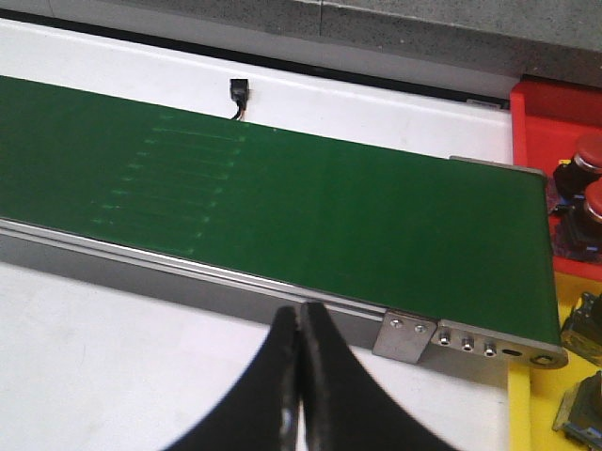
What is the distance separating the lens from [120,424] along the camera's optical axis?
12.64 inches

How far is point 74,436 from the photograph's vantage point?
31.6cm

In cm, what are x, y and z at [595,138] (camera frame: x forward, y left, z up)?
(39.4, -25.1, 6.4)

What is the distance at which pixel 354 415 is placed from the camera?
68 mm

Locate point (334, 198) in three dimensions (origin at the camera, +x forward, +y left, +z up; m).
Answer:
(0.359, -0.028, 0.012)

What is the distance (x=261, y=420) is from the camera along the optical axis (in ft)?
0.221

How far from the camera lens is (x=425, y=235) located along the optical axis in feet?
1.114

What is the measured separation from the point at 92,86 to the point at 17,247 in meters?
0.252

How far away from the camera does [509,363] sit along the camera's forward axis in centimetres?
32.2

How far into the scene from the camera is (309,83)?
21.97 inches

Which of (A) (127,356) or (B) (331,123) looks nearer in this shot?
(A) (127,356)

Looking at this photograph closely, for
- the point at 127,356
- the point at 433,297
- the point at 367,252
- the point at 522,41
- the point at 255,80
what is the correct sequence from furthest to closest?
1. the point at 255,80
2. the point at 522,41
3. the point at 127,356
4. the point at 367,252
5. the point at 433,297

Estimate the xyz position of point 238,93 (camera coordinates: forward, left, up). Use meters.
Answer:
(0.522, 0.067, 0.136)

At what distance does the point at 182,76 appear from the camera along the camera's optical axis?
1.835 ft

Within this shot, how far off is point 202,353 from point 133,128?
0.655 ft

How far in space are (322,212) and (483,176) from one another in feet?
0.449

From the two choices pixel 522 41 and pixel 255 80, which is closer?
pixel 522 41

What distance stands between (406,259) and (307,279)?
72 mm

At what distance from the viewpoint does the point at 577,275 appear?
36.5 centimetres

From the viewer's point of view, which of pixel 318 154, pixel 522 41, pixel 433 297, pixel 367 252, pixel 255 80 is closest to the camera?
pixel 433 297

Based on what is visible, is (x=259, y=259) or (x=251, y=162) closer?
(x=259, y=259)

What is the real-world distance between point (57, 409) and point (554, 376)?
359 millimetres

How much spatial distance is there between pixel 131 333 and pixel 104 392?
0.045 metres
